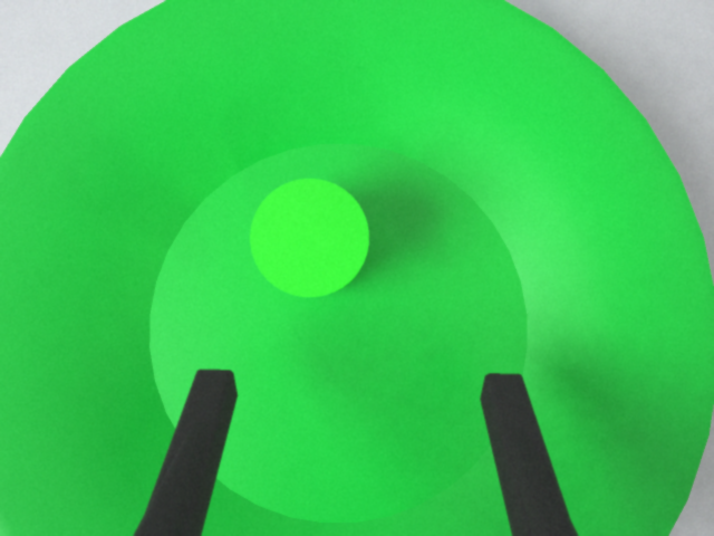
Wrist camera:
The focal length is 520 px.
Question: Straight-line distance, the plate @ (388, 364) to the cylinder @ (309, 238) in centimetres? Tell me briefly.
Answer: About 3.8 centimetres.

Question: Straight-line distance, point (556, 351) to point (94, 104) in centimetres? Tell me briefly.
Answer: About 11.0 centimetres.

Question: Straight-line distance, point (59, 3) to point (341, 329) in centimetres? Tell me briefly.
Answer: About 10.2 centimetres.

Question: Straight-line distance, point (690, 503) to point (34, 246) in centimetres? Tell me briefly.
Answer: About 15.6 centimetres.

Question: Which has the larger distance to the camera, the cylinder @ (309, 238) or the plate @ (388, 364)? Tell me briefly.
Answer: The plate is the farther one.

Question: Is point (566, 131) nearer than 30 centimetres to the camera or not? Answer yes or no.
Answer: Yes

Question: So how far away from us is point (556, 351) in this picture in centimetres? Tell me briefly.
Answer: I'd estimate 11.4 centimetres.

